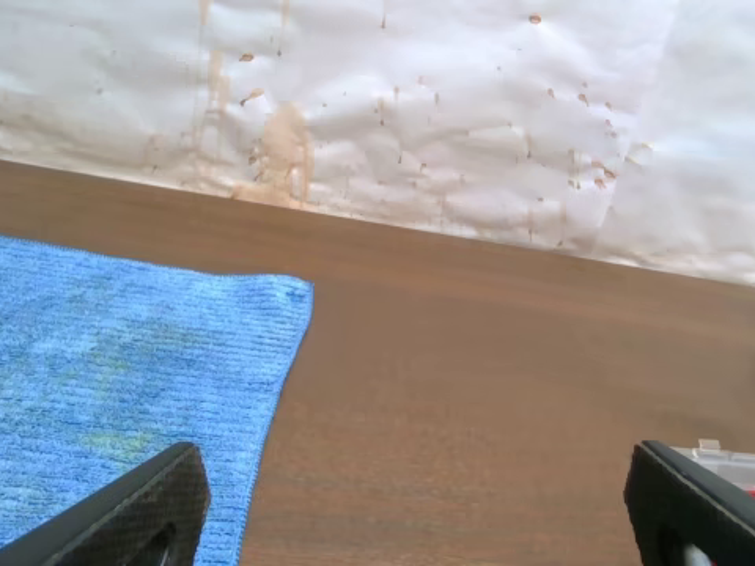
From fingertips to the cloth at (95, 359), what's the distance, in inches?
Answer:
12in
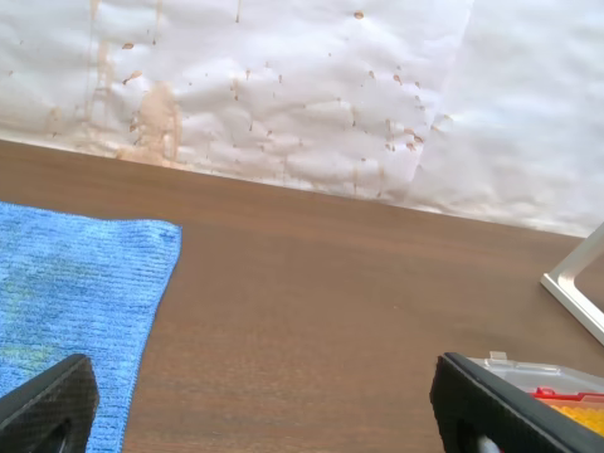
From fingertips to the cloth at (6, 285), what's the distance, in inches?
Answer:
12in
